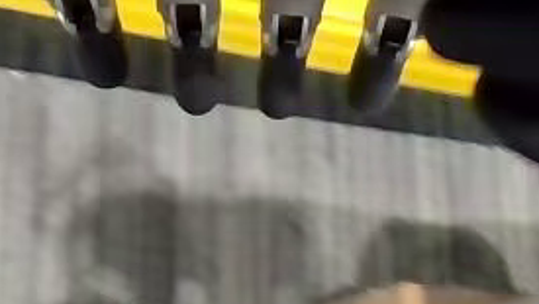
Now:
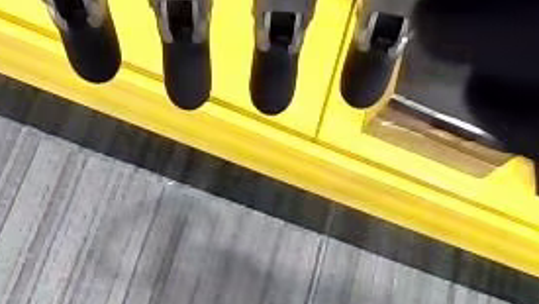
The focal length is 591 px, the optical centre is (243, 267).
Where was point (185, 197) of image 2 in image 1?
[45, 87]
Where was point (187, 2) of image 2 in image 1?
on the gripper
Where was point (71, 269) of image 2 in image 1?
out of view
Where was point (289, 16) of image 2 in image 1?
on the gripper
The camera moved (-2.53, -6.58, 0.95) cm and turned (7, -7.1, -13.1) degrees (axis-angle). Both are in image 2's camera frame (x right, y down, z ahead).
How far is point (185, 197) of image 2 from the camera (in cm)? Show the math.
In image 1: (45, 87)
Lens distortion: small
With the camera's turn undone = (45, 87) rotated by (-7, 7.1, 13.1) degrees = (163, 138)
Parallax in y = 138 - 197 = -59 px
Pixels from centre = 138 - 267 = -129 px
Depth = (focal length × move down - pixels from centre × move ahead) / parallax = (591 × (-6.58) - (-129) × 0.95) / (-59) = (-3888.78 - (-122.55)) / (-59) = -3766.23 / (-59) = 63.8 cm
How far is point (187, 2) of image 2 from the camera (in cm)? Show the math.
In image 1: it moves with the camera, so can't triangulate
Depth by eye ≈ 14.5 cm
